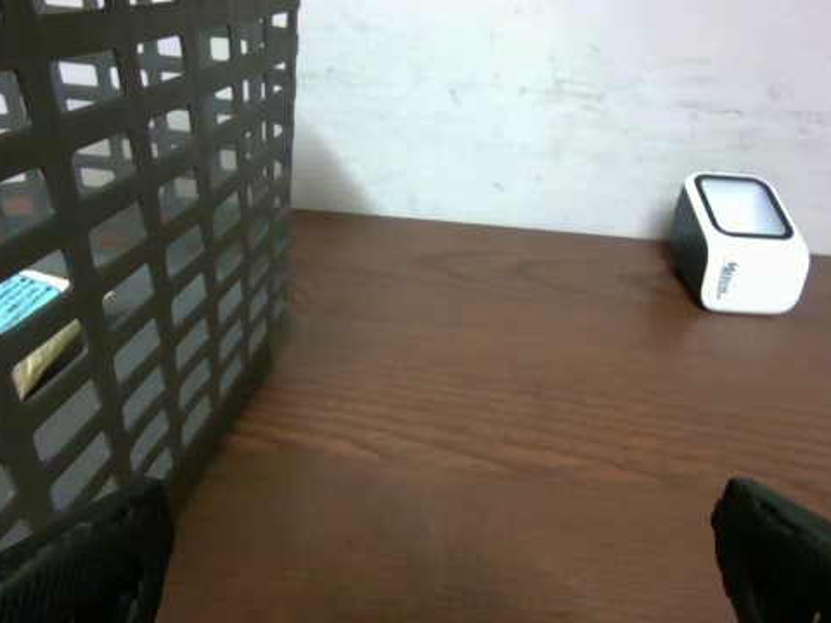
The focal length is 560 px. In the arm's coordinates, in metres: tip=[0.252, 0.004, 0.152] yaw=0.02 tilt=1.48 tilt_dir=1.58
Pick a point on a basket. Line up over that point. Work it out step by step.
Basket: at (85, 115)
Where the gripper would land: below the picture
Gap right in the picture: about -0.095 m
Gap up in the picture: about 0.088 m
Picture right, in the arm's axes = (cos(yaw), sin(yaw)) = (cos(0.02), sin(0.02)) = (1.000, 0.020)
Picture up, in the arm's axes = (-sin(yaw), cos(yaw)) = (-0.020, 1.000)
Move = gap right * picture right + gap up * picture up = -0.095 * (1.000, 0.020) + 0.088 * (-0.020, 1.000) = (-0.097, 0.086) m
New position = tip + move = (0.252, 0.004) + (-0.097, 0.086) = (0.155, 0.090) m
Length of the move = sqrt((-0.097)^2 + 0.086^2) = 0.130 m
Lined up to begin with (within 0.02 m)? 0.130 >= 0.02, so no
